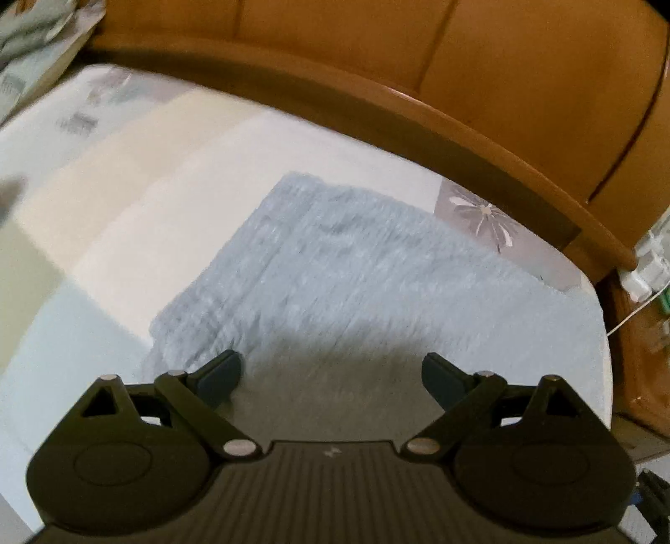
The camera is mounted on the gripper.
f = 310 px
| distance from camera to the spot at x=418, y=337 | 6.8 in |
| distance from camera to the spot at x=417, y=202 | 11.9 in |
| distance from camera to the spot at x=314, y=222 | 7.7 in |
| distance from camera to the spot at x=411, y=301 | 7.2 in |
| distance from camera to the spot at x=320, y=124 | 14.0 in |
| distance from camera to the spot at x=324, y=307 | 6.6 in |
